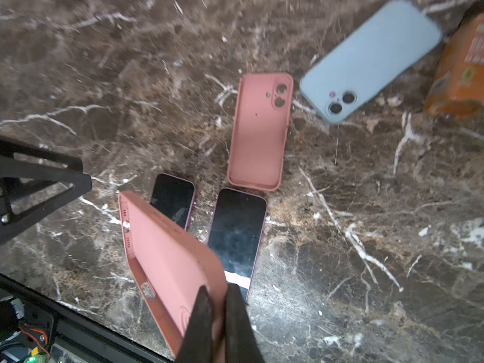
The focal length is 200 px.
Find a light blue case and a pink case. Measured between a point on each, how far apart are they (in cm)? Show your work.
Light blue case: pixel (400, 34), depth ~ 24.4 cm
Pink case: pixel (263, 120), depth ~ 28.6 cm
Gap across the image ~ 17.8 cm
Depth gap = 28.6 - 24.4 = 4.2 cm
Distance = sqrt(gap across the image**2 + depth gap**2) = sqrt(17.8**2 + 4.2**2) = 18.3 cm
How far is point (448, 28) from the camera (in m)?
0.240
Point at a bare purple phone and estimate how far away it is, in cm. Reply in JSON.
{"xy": [172, 201], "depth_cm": 30.9}
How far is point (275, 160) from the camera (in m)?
0.278
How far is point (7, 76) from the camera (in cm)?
44.6
